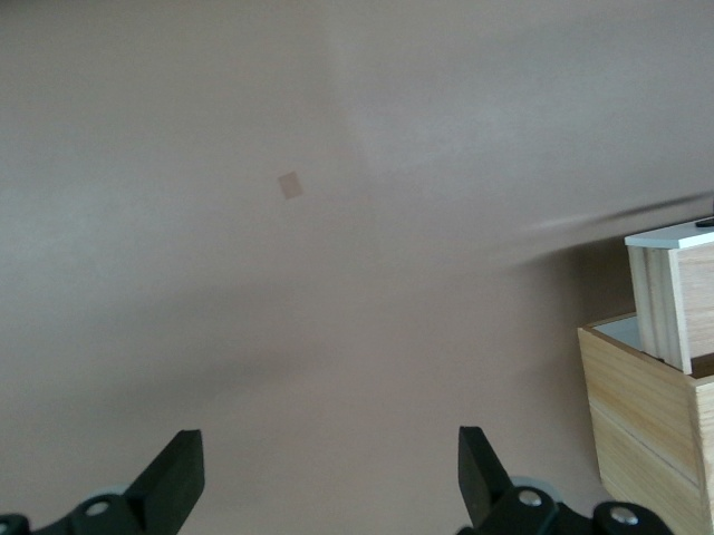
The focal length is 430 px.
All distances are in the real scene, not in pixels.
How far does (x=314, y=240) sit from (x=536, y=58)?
14.28 inches

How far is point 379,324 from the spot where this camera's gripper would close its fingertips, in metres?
0.424

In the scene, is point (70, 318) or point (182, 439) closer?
point (182, 439)

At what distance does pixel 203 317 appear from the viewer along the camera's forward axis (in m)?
0.572

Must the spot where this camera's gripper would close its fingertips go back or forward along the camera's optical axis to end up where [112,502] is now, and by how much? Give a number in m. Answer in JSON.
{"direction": "back", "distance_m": 0.058}

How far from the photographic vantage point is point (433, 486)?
2.074 feet

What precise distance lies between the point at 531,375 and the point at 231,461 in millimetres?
443

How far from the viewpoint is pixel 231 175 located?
1.782ft

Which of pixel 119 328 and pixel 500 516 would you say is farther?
pixel 119 328

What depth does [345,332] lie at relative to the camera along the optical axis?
58.6 cm

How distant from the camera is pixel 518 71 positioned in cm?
54.2

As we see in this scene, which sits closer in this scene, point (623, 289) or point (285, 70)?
point (285, 70)

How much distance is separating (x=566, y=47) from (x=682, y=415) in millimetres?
446

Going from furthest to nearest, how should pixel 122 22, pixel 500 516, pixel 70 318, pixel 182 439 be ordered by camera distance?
pixel 70 318, pixel 122 22, pixel 182 439, pixel 500 516

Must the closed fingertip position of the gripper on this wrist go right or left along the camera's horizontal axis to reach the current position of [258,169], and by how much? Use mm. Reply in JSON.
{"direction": "left", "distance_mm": 118}

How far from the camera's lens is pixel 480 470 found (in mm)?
119

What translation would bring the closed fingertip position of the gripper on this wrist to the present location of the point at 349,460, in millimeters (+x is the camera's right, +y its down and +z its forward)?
(-5, 209, 454)

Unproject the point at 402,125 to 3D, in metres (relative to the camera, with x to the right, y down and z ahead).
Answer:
(0.053, -0.186, 0.545)

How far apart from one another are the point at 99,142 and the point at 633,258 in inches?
25.29

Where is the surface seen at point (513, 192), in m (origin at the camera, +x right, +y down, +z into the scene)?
(0.201, -0.105, 0.567)

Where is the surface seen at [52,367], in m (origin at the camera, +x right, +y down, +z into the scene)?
(-0.411, 0.127, 0.572)

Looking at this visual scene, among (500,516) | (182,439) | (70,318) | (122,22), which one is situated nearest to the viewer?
(500,516)

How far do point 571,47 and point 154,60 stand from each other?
1.692 ft

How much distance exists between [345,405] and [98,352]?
0.338 m

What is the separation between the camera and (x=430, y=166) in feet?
1.823

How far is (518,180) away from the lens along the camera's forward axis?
0.564 meters

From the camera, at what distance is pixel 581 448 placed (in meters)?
0.635
